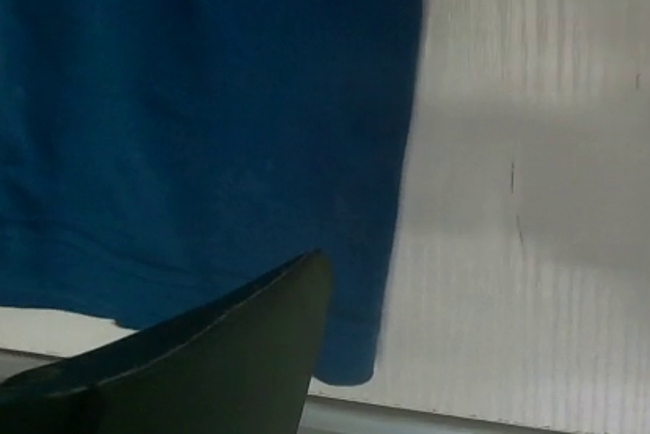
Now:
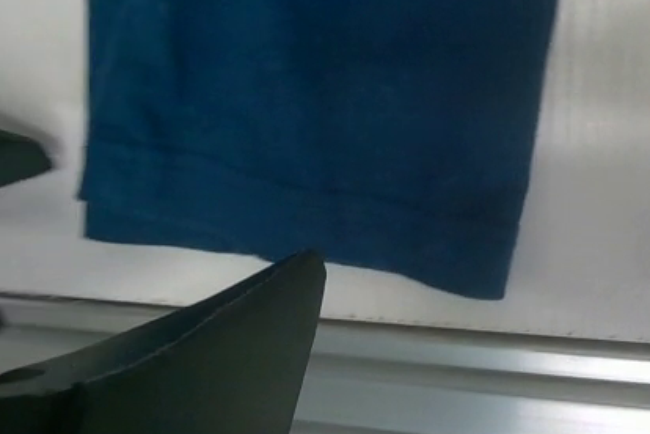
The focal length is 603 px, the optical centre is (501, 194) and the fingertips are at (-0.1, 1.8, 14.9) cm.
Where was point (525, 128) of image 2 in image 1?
[386, 222]
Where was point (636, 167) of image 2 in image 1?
[491, 264]
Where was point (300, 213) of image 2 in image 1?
[173, 289]
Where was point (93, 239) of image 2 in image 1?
out of view
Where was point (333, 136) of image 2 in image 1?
[202, 220]
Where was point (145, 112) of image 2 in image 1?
[11, 191]
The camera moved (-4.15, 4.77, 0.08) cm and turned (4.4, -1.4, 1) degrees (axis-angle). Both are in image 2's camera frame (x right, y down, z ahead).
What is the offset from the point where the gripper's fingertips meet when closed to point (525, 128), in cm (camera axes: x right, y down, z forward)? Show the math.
Match in image 1: (386, 222)
Lens distortion: small
Without the rotation = (386, 222) rotated by (-4.4, 1.4, -1) degrees = (401, 270)
Shift in y = 270 − 128 = 142 px
Pixels from centre = 270 − 194 = 76 px
Depth = (focal length × move down − pixels from centre × move ahead) ÷ shift = (603 × 4.77 − 76 × 0.08) ÷ 142 = (2876.31 − 6.08) ÷ 142 = 2870.23 ÷ 142 = 20.2 cm
Right of the camera = (x − centre x) × depth ÷ focal length = (525 − 501) × 20.2 ÷ 603 = 0.8 cm
Down from the camera = (y − centre y) × depth ÷ focal length = (128 − 194) × 20.2 ÷ 603 = -2.2 cm
From the fingertips = (right, down, depth) − fingertips = (0.8, -2.2, 20.2) − (-0.1, 1.8, 14.9) = (0.9, -4.0, 5.3) cm
Would the fingertips close on that exact spot? no
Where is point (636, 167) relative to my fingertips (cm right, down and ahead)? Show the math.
Match in image 1: (491, 264)
Lens distortion: small
Without the rotation = (491, 264) rotated by (-4.4, 1.4, -1) degrees = (507, 311)
Shift in y = 311 − 167 = 144 px
Pixels from centre = 311 − 194 = 117 px
Depth = (focal length × move down − pixels from centre × move ahead) ÷ shift = (603 × 4.77 − 117 × 0.08) ÷ 144 = (2876.31 − 9.36) ÷ 144 = 2866.95 ÷ 144 = 19.9 cm
Right of the camera = (x − centre x) × depth ÷ focal length = (636 − 501) × 19.9 ÷ 603 = 4.5 cm
Down from the camera = (y − centre y) × depth ÷ focal length = (167 − 194) × 19.9 ÷ 603 = -0.9 cm
From the fingertips = (right, down, depth) − fingertips = (4.5, -0.9, 19.9) − (-0.1, 1.8, 14.9) = (4.6, -2.7, 5.0) cm
Would the fingertips close on that exact spot? no
